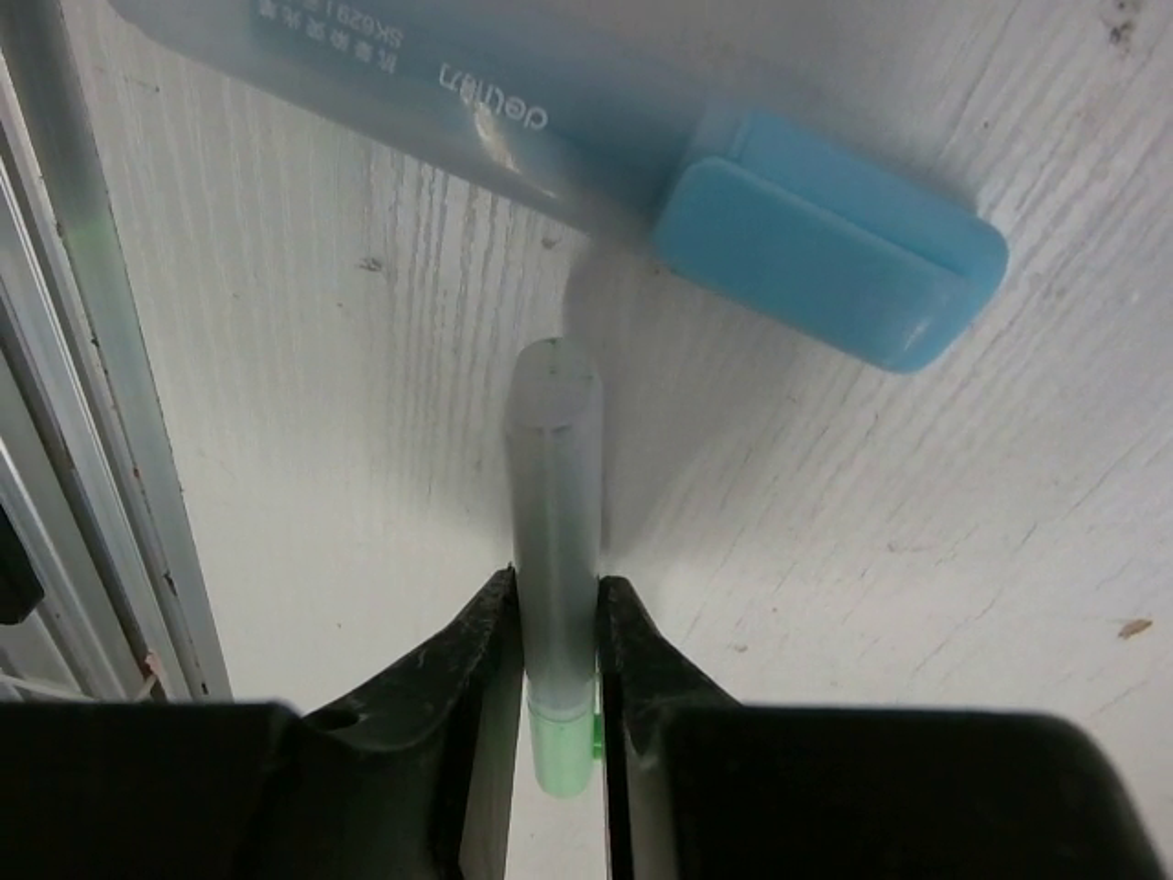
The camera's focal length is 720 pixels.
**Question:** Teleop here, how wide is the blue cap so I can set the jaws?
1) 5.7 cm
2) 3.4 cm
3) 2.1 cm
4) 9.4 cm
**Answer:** 3) 2.1 cm

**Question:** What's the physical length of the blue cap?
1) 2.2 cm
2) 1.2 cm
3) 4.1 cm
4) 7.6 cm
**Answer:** 3) 4.1 cm

